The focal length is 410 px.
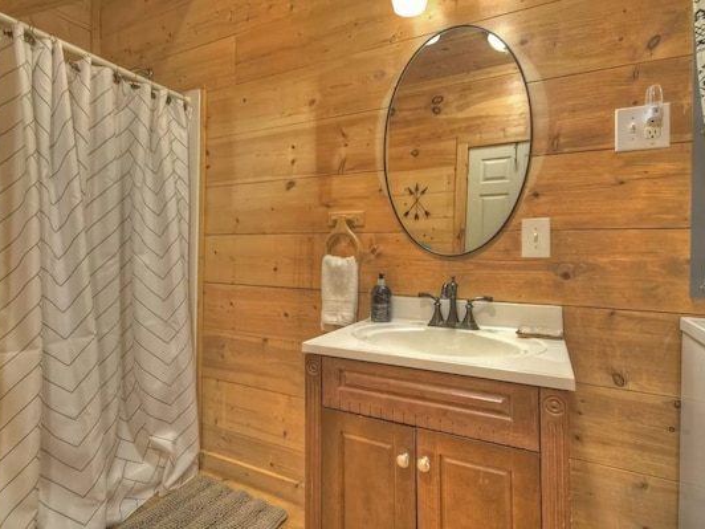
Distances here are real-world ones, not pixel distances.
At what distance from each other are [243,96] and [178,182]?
481 millimetres

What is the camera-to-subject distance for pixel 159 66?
204 centimetres

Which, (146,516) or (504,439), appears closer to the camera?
(504,439)

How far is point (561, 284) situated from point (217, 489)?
158 cm

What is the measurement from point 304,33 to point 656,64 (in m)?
1.22

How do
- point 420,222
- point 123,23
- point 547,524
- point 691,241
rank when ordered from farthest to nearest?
point 123,23
point 420,222
point 691,241
point 547,524

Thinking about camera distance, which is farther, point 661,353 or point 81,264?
point 81,264

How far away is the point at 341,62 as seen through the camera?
1.59 m

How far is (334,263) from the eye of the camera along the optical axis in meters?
1.50

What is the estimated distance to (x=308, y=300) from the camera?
5.47 feet

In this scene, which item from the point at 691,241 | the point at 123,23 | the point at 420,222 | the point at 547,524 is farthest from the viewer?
the point at 123,23

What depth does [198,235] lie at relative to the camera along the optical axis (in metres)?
1.90

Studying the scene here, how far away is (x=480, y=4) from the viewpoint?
1364 mm

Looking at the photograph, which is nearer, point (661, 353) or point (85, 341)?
point (661, 353)

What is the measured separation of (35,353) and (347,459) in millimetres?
1069

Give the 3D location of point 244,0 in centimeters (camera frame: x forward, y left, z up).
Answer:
(180, 48, 117)

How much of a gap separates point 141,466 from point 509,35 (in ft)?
6.98

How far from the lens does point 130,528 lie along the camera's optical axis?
148 centimetres

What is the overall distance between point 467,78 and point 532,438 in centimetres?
111

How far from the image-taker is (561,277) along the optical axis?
4.14 feet

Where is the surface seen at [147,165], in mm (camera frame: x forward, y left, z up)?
(1713, 866, 420)

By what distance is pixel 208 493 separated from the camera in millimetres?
1702

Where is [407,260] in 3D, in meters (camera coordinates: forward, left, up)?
(1.48, -0.20, 0.01)
